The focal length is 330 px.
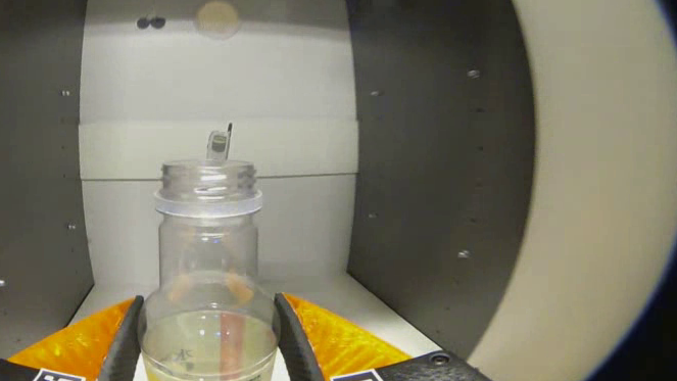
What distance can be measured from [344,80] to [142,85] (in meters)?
0.254

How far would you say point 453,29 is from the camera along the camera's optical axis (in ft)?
0.779

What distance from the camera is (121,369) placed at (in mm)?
80

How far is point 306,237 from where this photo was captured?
423mm

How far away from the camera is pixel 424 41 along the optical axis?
27.7cm

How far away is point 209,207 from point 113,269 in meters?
0.335

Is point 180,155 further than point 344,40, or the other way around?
point 344,40

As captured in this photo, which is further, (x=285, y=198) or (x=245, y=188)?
(x=285, y=198)

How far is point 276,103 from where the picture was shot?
37.1 cm

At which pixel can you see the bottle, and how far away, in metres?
[208,317], 0.107 metres

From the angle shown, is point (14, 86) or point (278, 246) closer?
point (14, 86)

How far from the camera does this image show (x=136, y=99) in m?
0.297

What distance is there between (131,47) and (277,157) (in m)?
0.231

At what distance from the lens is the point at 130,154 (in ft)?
0.995

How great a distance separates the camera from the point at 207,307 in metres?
0.108

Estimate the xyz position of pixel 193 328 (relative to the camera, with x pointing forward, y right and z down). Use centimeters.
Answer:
(10.4, -4.9, 6.0)

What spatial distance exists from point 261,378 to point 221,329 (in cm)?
3.7

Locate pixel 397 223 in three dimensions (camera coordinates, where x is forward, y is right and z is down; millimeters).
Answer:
(354, 66, 40)
